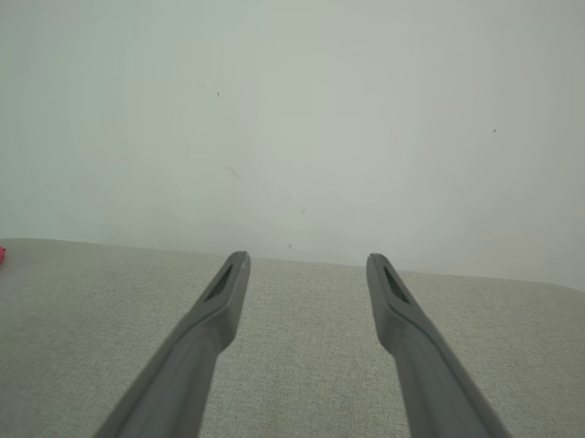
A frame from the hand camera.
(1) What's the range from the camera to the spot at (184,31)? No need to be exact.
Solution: 585 mm
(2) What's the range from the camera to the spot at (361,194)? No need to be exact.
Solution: 644 mm
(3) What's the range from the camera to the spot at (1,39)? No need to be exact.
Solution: 650 mm
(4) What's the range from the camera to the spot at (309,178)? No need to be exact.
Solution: 651 mm
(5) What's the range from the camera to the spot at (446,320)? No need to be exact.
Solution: 310 mm
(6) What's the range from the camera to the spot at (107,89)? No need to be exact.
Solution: 653 mm
